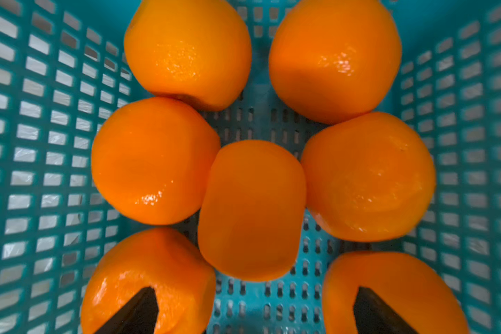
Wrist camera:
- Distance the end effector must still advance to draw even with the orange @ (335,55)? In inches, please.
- About 2.5in.
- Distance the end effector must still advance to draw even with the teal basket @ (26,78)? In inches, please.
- About 2.1in.
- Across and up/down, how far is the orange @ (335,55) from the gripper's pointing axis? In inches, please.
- Right 1.5in and up 3.2in.
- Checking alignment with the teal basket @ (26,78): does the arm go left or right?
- Left.
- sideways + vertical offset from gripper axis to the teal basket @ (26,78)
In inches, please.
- Left 4.3in and up 2.9in.
